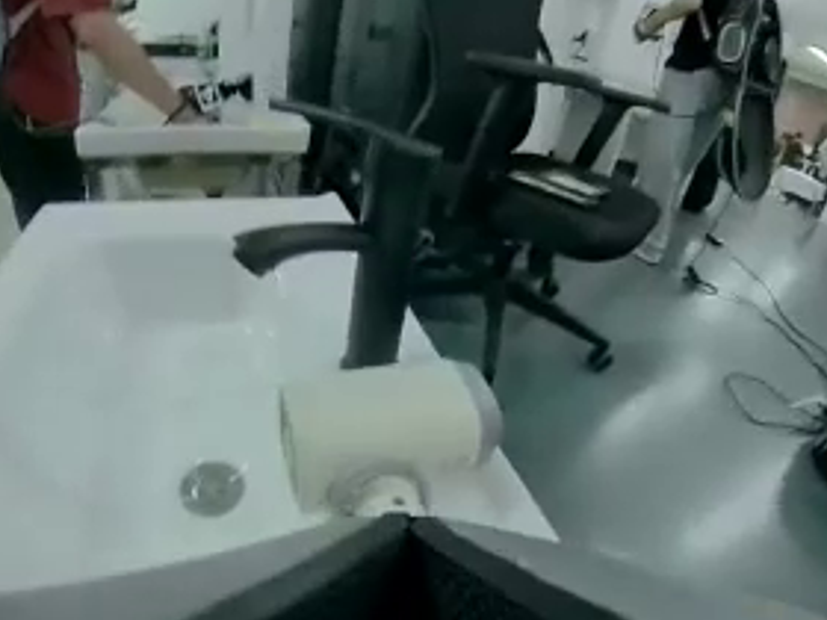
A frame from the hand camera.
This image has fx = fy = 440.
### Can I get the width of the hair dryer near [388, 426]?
2.4 in

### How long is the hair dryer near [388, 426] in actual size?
4.7 in

